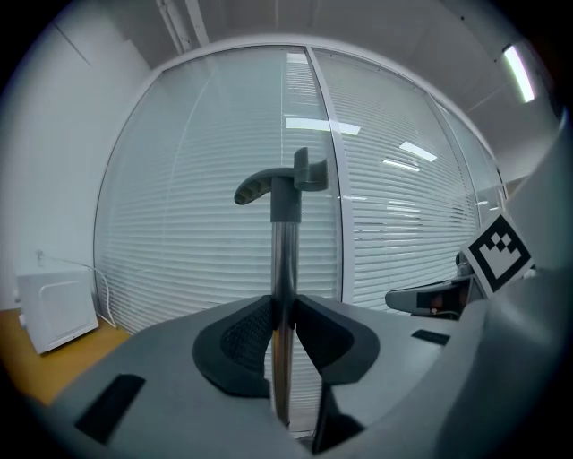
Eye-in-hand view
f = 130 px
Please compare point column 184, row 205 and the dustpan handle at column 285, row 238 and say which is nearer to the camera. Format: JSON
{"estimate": "dustpan handle at column 285, row 238"}
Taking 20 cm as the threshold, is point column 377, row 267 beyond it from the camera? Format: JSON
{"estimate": true}
